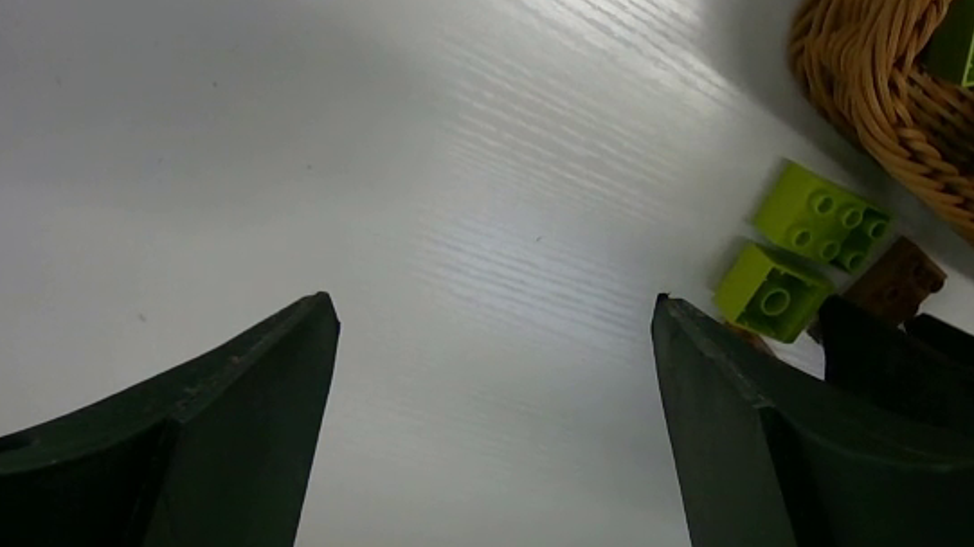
**Question:** Suppose the arm on whichever side of the frame is closer handles the yellow-green lego at pixel (771, 297). Is that the left-side arm?
**Answer:** no

**Question:** Suppose the image is mirrored across its horizontal midline. Is the yellow-green lego at pixel (771, 297) then left or right of centre?
**Answer:** right

